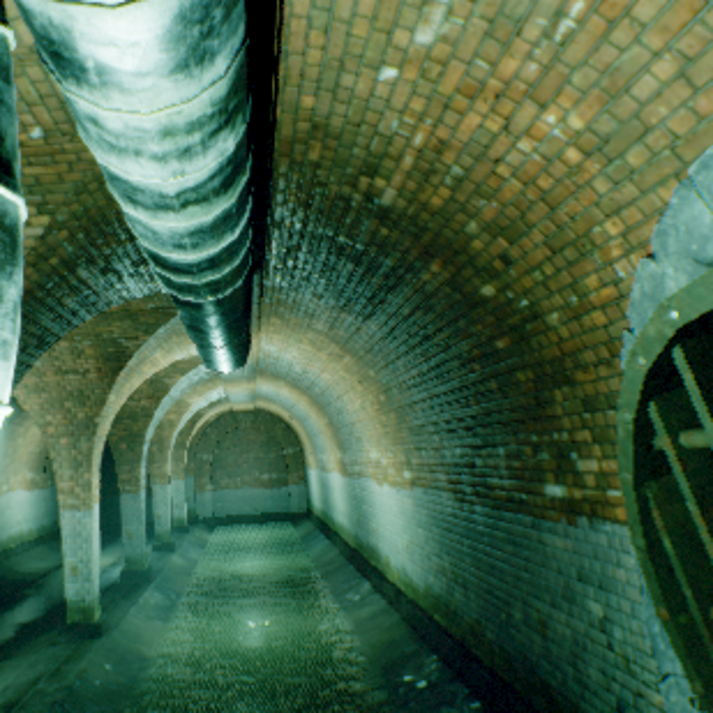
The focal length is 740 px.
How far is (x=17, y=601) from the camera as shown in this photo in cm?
1578

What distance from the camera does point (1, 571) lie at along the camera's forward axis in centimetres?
1845

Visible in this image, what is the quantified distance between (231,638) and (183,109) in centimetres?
1128

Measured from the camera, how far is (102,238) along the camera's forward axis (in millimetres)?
5599

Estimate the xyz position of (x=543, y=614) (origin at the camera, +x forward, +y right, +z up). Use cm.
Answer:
(607, 137, -199)

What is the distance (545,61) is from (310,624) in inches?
423

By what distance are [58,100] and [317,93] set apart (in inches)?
54.6

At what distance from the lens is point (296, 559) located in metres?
19.6

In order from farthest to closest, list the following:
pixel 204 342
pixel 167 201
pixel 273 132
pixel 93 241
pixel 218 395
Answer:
pixel 218 395, pixel 204 342, pixel 93 241, pixel 273 132, pixel 167 201

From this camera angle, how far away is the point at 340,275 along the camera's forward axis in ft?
24.0

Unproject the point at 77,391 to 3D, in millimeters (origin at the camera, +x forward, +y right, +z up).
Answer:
(10052, -4030, -499)

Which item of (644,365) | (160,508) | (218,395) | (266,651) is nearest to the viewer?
(644,365)

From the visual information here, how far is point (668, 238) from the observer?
3.10m

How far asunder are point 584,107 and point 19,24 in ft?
7.82

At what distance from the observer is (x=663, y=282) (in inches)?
127

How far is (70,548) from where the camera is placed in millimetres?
10228

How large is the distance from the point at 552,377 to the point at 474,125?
1.99 meters

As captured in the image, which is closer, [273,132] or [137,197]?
[137,197]

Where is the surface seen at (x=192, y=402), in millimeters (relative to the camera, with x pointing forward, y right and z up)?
(19584, -4526, -1256)

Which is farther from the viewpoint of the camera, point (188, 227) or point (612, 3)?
point (188, 227)

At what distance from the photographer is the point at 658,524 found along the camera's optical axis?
3331 millimetres

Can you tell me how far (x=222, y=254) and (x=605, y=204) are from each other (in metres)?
1.80

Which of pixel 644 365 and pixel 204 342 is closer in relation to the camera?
pixel 644 365
